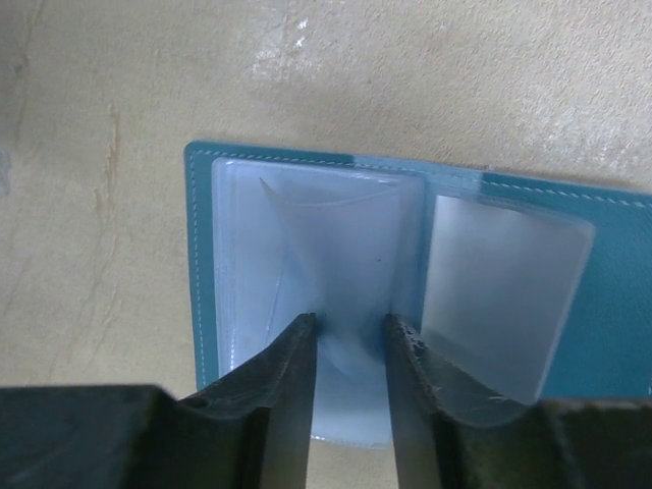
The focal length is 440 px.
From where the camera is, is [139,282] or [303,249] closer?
[303,249]

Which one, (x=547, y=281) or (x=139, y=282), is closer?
(x=547, y=281)

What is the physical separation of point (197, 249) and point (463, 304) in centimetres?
9.8

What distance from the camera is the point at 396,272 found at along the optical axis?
145 mm

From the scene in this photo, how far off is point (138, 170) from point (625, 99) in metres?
0.16

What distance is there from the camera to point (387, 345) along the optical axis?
14.1 centimetres

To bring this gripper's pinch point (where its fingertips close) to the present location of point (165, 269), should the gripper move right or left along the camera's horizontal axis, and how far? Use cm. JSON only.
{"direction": "left", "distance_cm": 7.2}

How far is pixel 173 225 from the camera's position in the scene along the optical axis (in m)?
0.17

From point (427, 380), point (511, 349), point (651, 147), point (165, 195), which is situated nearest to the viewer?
point (427, 380)

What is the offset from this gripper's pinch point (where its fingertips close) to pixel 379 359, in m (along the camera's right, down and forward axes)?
(0.010, 0.012, 0.008)

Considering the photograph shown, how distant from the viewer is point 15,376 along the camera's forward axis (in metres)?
0.22

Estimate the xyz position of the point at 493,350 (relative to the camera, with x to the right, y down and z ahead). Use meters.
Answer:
(0.057, 0.036, 0.146)

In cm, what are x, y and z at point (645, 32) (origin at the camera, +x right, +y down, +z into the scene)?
(8.9, -5.9, 11.6)

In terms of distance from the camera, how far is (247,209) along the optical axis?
0.505 ft

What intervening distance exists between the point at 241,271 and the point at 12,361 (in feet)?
0.44

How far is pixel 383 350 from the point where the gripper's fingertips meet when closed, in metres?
0.01

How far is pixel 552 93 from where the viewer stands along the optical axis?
12.6 centimetres

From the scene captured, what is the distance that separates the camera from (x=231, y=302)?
16.8cm

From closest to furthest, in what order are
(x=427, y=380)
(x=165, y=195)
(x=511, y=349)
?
1. (x=427, y=380)
2. (x=511, y=349)
3. (x=165, y=195)

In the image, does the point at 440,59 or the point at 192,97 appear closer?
the point at 440,59

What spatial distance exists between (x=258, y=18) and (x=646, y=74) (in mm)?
117

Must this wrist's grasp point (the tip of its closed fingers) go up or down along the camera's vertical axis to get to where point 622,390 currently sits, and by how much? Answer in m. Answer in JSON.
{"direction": "down", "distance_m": 0.020}

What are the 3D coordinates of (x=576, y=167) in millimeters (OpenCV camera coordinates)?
(76, -24, 130)

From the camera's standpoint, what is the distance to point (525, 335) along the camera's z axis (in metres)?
0.14

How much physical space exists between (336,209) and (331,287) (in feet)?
0.09

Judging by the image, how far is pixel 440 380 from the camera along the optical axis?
86mm

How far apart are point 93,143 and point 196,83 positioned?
4.9 centimetres
